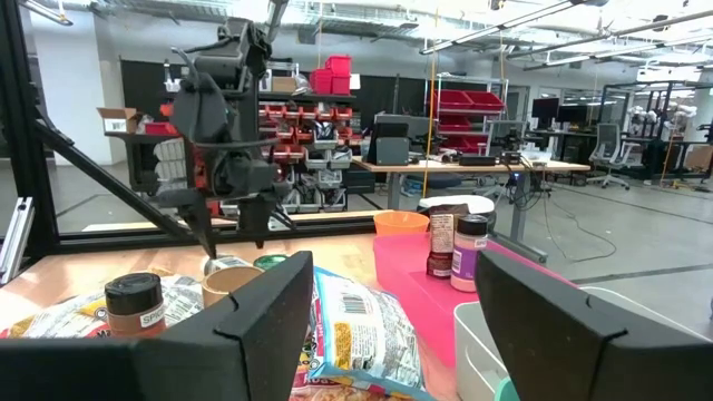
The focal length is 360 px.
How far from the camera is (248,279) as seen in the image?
1.119 ft

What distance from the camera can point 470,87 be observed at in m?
5.481

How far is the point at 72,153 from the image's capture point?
2.029 feet

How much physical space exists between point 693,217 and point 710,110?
2.383m

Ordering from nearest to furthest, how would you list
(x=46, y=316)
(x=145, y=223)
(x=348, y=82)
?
(x=46, y=316)
(x=145, y=223)
(x=348, y=82)

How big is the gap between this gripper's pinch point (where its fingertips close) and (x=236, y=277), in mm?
268

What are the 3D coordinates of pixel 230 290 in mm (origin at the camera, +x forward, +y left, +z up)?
(335, 120, -82)

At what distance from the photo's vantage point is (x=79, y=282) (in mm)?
545

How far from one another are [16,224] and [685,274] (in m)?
3.666

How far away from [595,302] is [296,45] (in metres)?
5.513

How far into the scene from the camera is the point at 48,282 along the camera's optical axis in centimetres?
54.2

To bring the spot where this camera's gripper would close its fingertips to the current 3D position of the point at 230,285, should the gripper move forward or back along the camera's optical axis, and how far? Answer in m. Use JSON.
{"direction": "forward", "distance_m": 0.227}

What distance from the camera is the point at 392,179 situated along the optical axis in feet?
9.298

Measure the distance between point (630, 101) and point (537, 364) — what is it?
22.426ft

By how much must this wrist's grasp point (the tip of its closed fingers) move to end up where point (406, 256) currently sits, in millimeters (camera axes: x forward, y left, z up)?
(501, -71, -73)

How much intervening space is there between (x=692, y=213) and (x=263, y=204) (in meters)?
5.644

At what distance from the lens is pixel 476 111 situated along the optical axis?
4883 millimetres

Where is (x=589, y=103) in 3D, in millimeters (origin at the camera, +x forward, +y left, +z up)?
(5434, -3543, 1527)

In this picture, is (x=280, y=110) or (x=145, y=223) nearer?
(x=145, y=223)

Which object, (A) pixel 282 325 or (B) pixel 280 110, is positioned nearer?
(A) pixel 282 325

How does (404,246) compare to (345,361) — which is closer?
(345,361)

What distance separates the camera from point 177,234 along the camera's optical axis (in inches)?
27.63

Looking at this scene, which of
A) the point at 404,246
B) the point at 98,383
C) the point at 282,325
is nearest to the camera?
the point at 98,383

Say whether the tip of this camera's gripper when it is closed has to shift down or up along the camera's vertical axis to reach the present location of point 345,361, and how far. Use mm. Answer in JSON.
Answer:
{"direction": "down", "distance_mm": 108}

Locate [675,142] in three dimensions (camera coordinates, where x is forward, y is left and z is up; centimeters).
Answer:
(531.3, -475.8, 91.2)

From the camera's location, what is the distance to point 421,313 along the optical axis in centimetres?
42.3

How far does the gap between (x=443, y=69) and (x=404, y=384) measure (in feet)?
18.773
